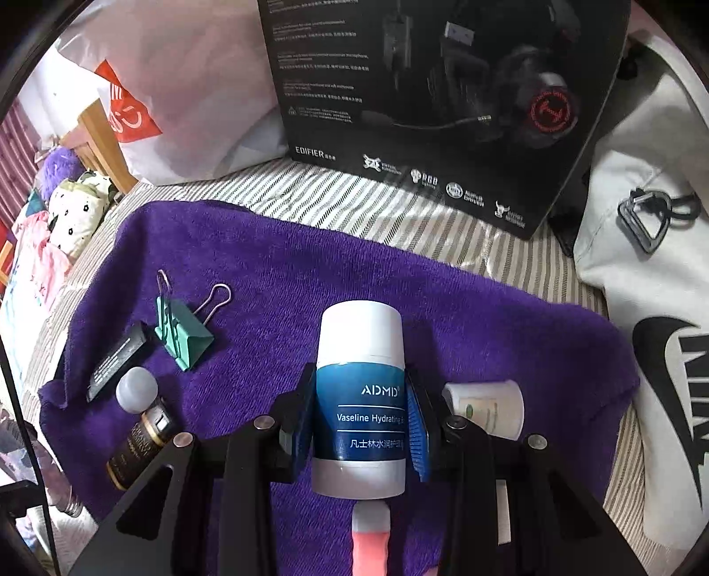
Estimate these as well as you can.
> I'm trying to figure out if the mint binder clip located at (184,336) or the grey-striped sheet located at (354,195) is closer to the camera. Which?
A. the mint binder clip
B. the grey-striped sheet
A
> Does the point at (422,196) sit beyond the 300 mm mark from the camera?
A. Yes
B. No
B
> What's the camera's distance to the small white-capped plug light located at (138,389)?
A. 53 mm
B. 27 mm
C. 104 mm
C
> Which one is more in the foreground, the purple towel located at (310,265) or the small white tube located at (487,409)?
A. the small white tube
B. the purple towel
A
> Judging from the image, how far is the point at (287,171) from the point at (485,185)?
A. 160 mm
B. 88 mm
A
> What depth does the camera see the point at (287,171) at?
A. 211 mm
B. 101 mm
A
